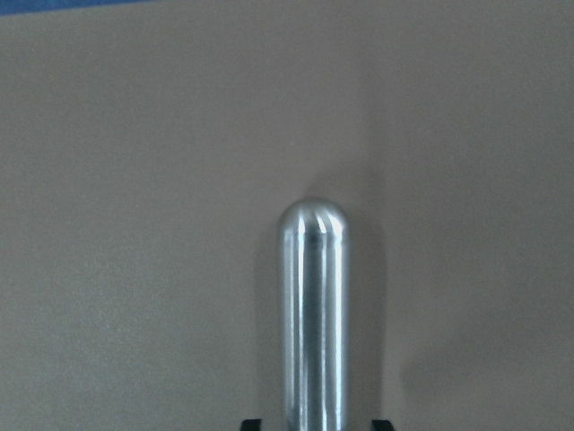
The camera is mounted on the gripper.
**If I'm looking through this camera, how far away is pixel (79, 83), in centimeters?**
14.5cm or so.

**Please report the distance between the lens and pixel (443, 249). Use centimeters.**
It's roughly 14.6cm from the lens.

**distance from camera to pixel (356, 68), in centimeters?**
That's 13.4cm.

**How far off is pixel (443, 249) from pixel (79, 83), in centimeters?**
13.9cm

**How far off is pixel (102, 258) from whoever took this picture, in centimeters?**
It's 16.1cm away.

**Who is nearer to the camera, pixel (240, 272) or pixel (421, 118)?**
Pixel (421, 118) is in front.

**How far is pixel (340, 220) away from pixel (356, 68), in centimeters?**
Looks like 5.0cm.

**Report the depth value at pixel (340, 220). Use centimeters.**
Its depth is about 14.6cm.

